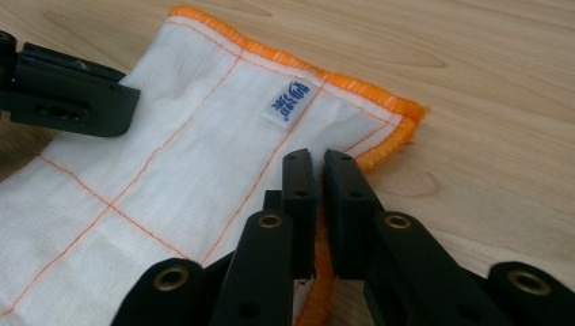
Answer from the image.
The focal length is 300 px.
Q1. Need the farther of pixel (x=406, y=65) and pixel (x=229, y=166) from the camera.
A1. pixel (x=406, y=65)

Q2. Out of pixel (x=327, y=269) and pixel (x=521, y=64), which is closer in?
A2. pixel (x=327, y=269)

Q3. depth of pixel (x=461, y=135)
A3. around 122 millimetres

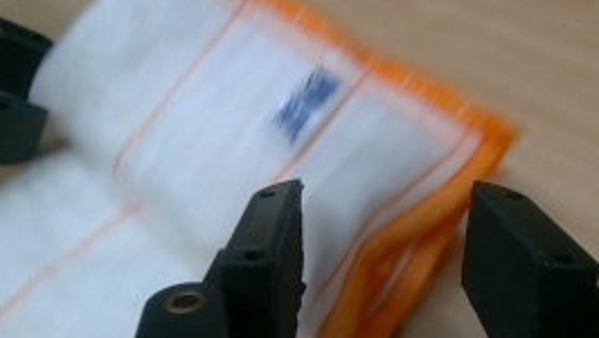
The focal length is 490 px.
Q4. Need the farther of pixel (x=176, y=228) and pixel (x=185, y=291) from the camera.
A4. pixel (x=176, y=228)

Q5. depth of pixel (x=106, y=100)
A5. around 170 millimetres

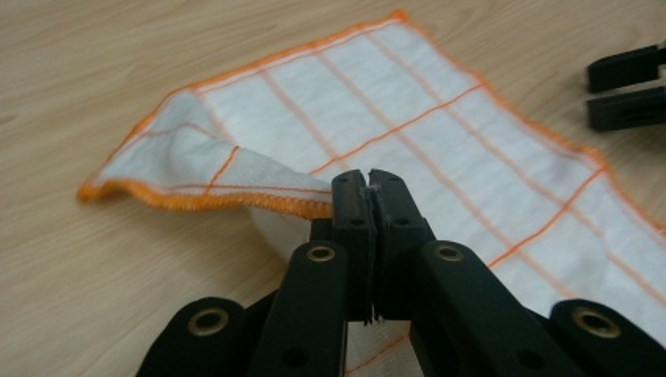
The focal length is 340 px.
Q6. Need the farther of pixel (x=250, y=139) and pixel (x=88, y=29) from the camera.
A6. pixel (x=88, y=29)

Q7. depth of pixel (x=635, y=128)
A7. around 242 millimetres

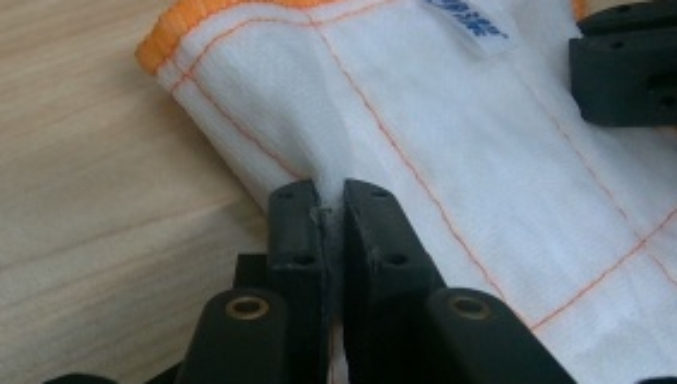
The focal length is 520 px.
Q8. depth of pixel (x=500, y=248)
A8. around 109 millimetres

